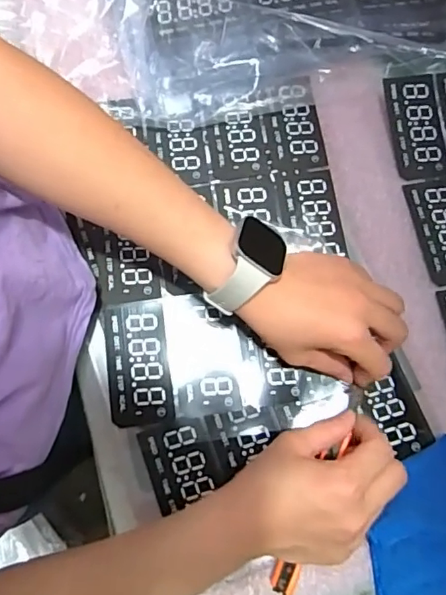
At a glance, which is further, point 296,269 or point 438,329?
point 438,329

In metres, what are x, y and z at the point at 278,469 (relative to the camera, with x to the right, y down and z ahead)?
(0.036, 0.110, 0.358)

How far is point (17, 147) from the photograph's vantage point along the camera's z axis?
28.9cm

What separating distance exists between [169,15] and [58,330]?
30.3 centimetres

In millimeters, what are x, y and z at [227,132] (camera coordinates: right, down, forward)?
(3, -148, 453)

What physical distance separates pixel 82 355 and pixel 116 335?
0.103ft

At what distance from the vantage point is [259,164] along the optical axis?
0.448m

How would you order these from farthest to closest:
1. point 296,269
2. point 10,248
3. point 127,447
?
point 127,447 > point 296,269 > point 10,248

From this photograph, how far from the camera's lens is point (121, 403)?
0.417 m

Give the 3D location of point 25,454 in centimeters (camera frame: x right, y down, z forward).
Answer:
(-12.8, 9.9, 35.1)

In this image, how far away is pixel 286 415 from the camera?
1.364ft

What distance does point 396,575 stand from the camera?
39.4 centimetres

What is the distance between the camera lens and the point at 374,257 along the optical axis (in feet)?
1.425

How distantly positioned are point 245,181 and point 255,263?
0.420 feet

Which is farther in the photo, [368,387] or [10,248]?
[368,387]

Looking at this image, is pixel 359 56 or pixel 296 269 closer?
pixel 296 269

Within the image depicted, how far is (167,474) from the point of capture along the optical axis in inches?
16.12

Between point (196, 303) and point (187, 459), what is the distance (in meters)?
0.118

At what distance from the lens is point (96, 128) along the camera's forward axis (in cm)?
30.3

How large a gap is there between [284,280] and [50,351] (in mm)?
164

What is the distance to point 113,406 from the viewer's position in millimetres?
417

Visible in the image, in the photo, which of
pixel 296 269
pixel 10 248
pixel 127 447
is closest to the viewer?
pixel 10 248

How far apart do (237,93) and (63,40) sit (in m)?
0.151
